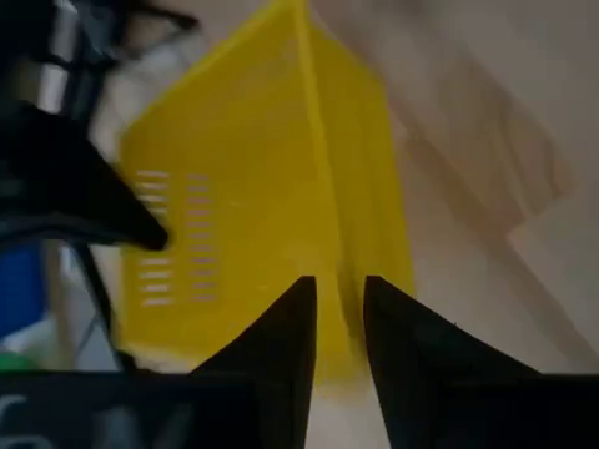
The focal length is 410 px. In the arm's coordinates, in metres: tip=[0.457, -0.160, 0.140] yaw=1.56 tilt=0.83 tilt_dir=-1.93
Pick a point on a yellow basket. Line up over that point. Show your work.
Yellow basket: pixel (231, 198)
Where the gripper would land: (347, 298)
Gap right in the picture ≈ -0.128 m
Gap up in the picture ≈ 0.025 m
Picture right, in the arm's axes = (cos(yaw), sin(yaw)) = (cos(1.56), sin(1.56)) = (0.011, 1.000)
Picture up, in the arm's axes = (-sin(yaw), cos(yaw)) = (-1.000, 0.011)
Move = gap right * picture right + gap up * picture up = -0.128 * (0.011, 1.000) + 0.025 * (-1.000, 0.011) = (-0.026, -0.128) m
Target = tip + move = (0.457, -0.160) + (-0.026, -0.128) = (0.431, -0.288) m
Length of the move = sqrt((-0.026)^2 + (-0.128)^2) = 0.131 m
Already lined up (within 0.02 m)? 0.131 >= 0.02, so no
